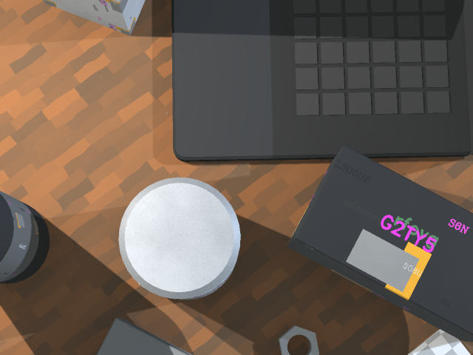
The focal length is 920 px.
[request] is the camera less than 30 centimetres away from point <139, 297>
Reply YES or NO.
[reply] NO
[request] How far from the camera would you say the can at <179, 238> is?
[reply] ~55.8 centimetres
[request] Between point <47, 66> and the can at <179, 238>, how far is it?
[reply] ~20.3 centimetres
[request] Check: point <47, 66> nearer than 31 centimetres to camera? Reply YES or NO.
[reply] NO
